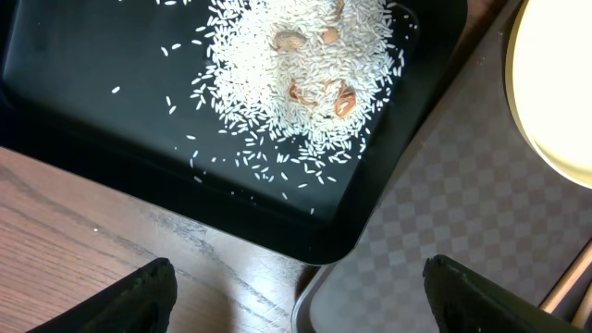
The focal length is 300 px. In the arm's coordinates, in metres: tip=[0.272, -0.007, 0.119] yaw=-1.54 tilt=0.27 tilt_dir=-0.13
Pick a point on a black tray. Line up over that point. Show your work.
Black tray: pixel (80, 45)
Spot straight below the gripper: (289, 181)
Gap right in the image ≈ -0.138 m
Gap up in the image ≈ 0.091 m
Image right, in the arm's axes = (cos(yaw), sin(yaw)) = (cos(-1.54), sin(-1.54)) = (0.031, -1.000)
Image up, in the arm's axes = (-sin(yaw), cos(yaw)) = (1.000, 0.031)
Move = gap right × image right + gap up × image up = -0.138 × (0.031, -1.000) + 0.091 × (1.000, 0.031) = (0.087, 0.141) m
New position = tip + move = (0.272, -0.007) + (0.087, 0.141) = (0.359, 0.134) m
Length of the move = √(0.087² + 0.141²) = 0.166 m
Lined up before the move (within 0.02 m)? 0.166 ≥ 0.02, so no
